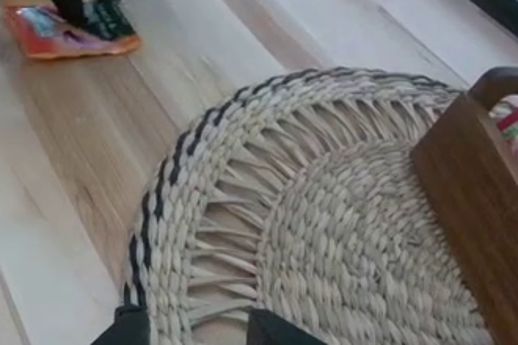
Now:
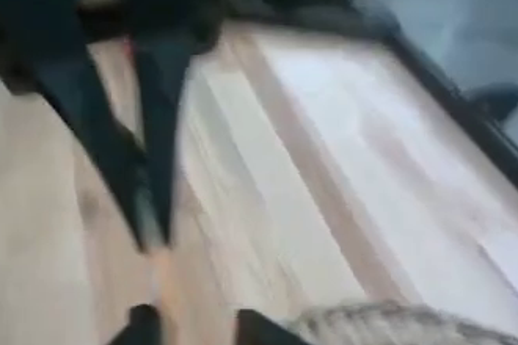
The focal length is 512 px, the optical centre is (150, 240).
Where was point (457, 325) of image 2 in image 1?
[370, 77]
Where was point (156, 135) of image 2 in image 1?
moved
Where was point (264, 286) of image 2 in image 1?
[191, 80]
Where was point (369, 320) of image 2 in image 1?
[293, 88]
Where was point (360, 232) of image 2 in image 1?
[269, 17]
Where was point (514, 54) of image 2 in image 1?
out of view
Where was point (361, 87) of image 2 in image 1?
out of view
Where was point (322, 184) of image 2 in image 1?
out of view
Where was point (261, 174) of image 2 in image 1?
out of view
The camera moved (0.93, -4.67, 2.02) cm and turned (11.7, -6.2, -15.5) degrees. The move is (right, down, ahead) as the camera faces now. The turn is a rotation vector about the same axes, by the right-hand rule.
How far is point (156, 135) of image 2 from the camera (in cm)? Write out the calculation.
Same point in image 1: it moved, so can't triangulate
Depth by eye: about 14.0 cm
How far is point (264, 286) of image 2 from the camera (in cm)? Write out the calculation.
Same point in image 1: (191, 80)
Lens distortion: small
Corrected for the turn = (191, 80) rotated by (-11.7, 6.2, 15.5) degrees = (271, 210)
Parallax in y = 210 - 286 = -76 px
Pixels from centre = 210 - 240 = -30 px
Depth = (focal length * move down - pixels from centre * move ahead) / parallax = (512 * (-4.67) - (-30) * 2.02) / (-76) = (-2391.04 - (-60.6)) / (-76) = -2330.44 / (-76) = 30.7 cm
